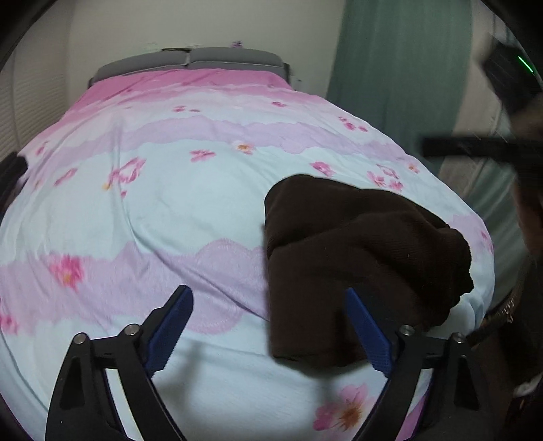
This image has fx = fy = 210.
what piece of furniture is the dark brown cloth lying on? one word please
bed
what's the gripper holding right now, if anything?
nothing, it's empty
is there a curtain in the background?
yes, there's a greenish curtain hanging in the background.
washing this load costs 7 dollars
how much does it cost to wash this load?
7 dollars
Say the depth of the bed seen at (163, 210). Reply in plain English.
It's about 260 millimetres away.
